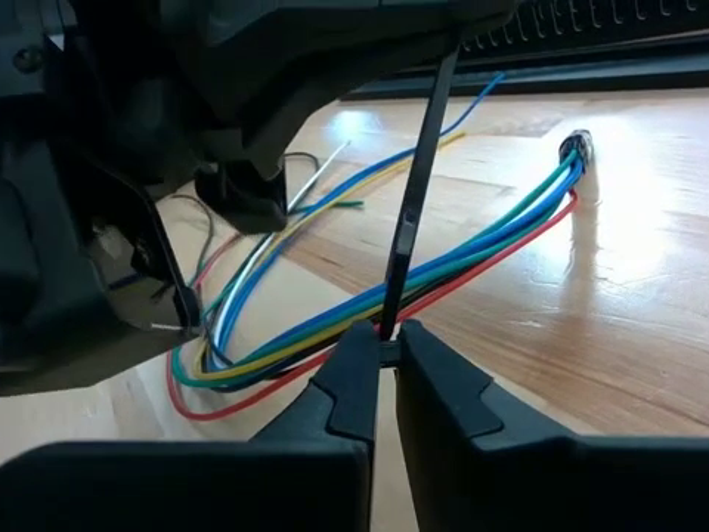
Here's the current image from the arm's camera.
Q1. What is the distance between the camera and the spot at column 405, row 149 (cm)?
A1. 30.9cm

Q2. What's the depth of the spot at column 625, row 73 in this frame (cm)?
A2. 25.7cm

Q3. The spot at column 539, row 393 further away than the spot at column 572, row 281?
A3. no

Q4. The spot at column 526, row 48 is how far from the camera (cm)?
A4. 35.1cm

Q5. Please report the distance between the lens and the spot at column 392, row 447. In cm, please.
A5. 13.8cm

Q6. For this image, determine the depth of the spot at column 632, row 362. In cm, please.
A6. 13.0cm

